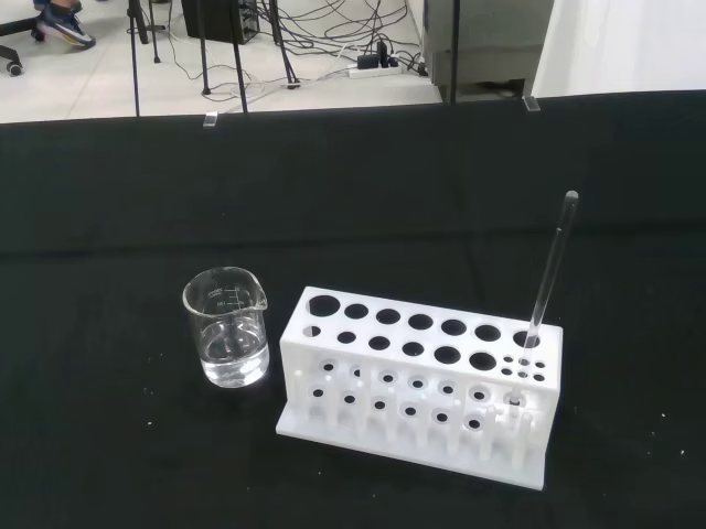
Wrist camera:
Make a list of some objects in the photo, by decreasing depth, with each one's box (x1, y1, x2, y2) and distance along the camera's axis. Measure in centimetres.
1. blue sneaker: [38, 4, 96, 48], 306.5 cm
2. black office chair: [0, 18, 45, 77], 295.4 cm
3. white power strip: [349, 66, 404, 79], 283.0 cm
4. grey metal cabinet: [424, 0, 554, 86], 234.2 cm
5. glass beaker: [182, 267, 269, 388], 64.8 cm
6. white test tube rack: [277, 288, 563, 489], 55.1 cm

